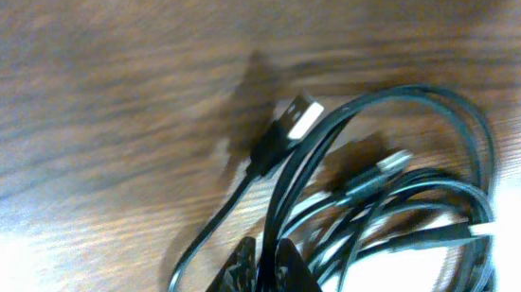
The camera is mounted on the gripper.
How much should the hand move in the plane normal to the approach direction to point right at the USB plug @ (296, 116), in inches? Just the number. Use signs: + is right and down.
0.3, -1.4

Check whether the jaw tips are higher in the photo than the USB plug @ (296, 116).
no

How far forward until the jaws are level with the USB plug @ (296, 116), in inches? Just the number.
1.1

